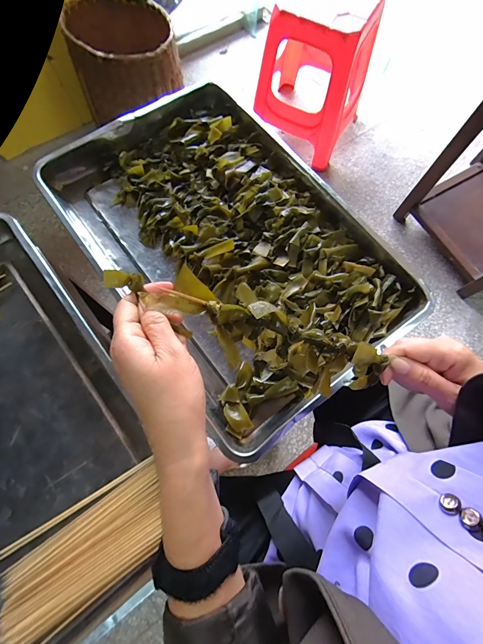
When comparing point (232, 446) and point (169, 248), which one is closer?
point (232, 446)

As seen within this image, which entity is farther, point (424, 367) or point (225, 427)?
point (225, 427)

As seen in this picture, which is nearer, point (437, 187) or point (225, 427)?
point (225, 427)

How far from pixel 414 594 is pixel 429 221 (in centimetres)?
115.1

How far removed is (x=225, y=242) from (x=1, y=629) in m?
0.593

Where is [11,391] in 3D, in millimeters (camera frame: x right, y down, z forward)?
(-344, 104, 466)

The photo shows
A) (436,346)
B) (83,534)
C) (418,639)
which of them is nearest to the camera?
(418,639)

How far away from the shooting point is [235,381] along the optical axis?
46.7 centimetres

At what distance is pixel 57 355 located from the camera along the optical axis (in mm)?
482

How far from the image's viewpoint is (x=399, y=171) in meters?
1.230

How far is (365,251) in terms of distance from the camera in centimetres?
51.4

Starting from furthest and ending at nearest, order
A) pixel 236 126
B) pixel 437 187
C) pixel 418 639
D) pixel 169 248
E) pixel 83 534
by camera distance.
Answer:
pixel 437 187 → pixel 236 126 → pixel 169 248 → pixel 83 534 → pixel 418 639

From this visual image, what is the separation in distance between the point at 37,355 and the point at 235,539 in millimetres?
409

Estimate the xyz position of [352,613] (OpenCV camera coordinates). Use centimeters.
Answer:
(6.0, 15.9, 17.0)

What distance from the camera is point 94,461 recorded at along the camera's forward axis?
44.0 centimetres

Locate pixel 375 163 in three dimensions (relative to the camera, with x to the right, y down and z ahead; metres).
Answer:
(0.532, -0.632, 1.242)

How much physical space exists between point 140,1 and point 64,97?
415mm

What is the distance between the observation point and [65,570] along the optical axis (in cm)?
39.8

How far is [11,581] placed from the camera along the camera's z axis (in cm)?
39.9

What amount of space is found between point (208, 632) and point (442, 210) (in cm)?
125.6

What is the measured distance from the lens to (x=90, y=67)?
905mm

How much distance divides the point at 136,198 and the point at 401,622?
2.024ft

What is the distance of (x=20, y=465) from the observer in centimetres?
44.1
